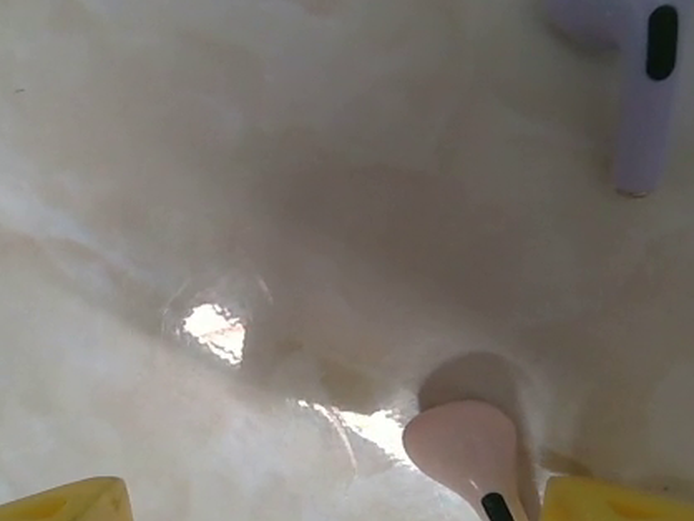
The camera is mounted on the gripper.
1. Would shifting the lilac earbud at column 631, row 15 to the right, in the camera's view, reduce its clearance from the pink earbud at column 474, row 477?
no
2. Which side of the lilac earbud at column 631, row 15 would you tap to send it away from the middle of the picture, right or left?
left
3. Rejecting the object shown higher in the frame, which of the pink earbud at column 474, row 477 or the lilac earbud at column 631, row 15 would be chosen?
the pink earbud
